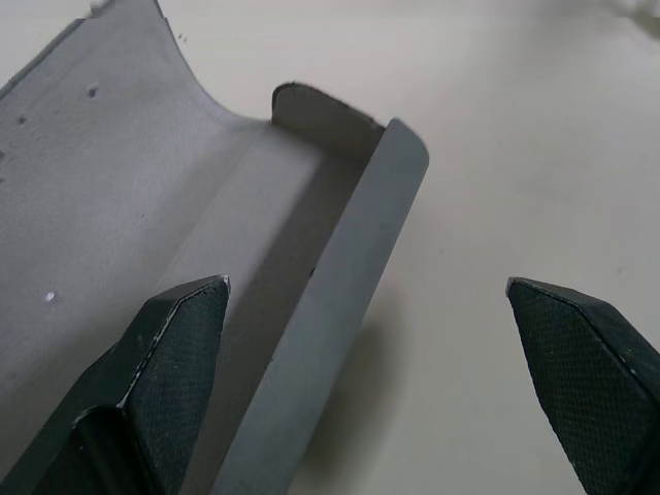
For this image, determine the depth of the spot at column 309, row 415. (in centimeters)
Around 8.4 centimeters
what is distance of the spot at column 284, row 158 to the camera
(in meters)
Around 0.147 meters
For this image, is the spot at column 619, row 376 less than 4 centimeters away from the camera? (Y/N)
N
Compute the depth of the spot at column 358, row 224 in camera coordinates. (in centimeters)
Around 10.4 centimeters
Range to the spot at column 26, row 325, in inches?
Around 4.0 inches
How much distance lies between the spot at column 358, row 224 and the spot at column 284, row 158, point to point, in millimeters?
Around 56 millimeters
